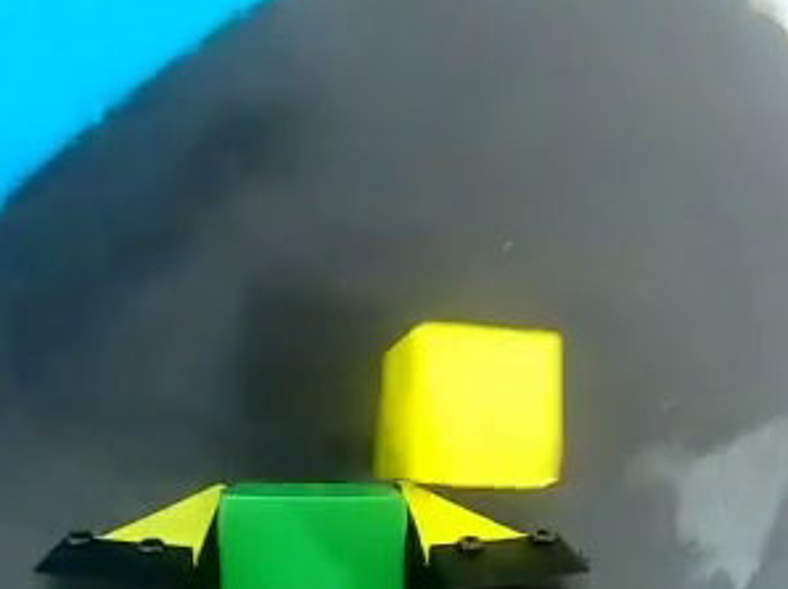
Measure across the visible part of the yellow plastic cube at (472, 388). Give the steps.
True size ~ 3.0 cm
Edge pixels: (469, 486), (474, 325)
Size in pixels = sqrt((474 - 469)**2 + (486 - 325)**2) = 161 px
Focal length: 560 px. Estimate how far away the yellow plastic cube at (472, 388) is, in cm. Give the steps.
Distance = focal length * true size / size in pixels = 560 * 3.0 / 161 = 10.4 cm
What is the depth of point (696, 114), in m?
0.161
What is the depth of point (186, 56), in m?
0.148
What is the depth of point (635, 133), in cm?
15.4
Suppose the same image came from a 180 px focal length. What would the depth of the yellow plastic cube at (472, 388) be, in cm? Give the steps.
Distance = focal length * true size / size in pixels = 180 * 3.0 / 161 = 3.4 cm
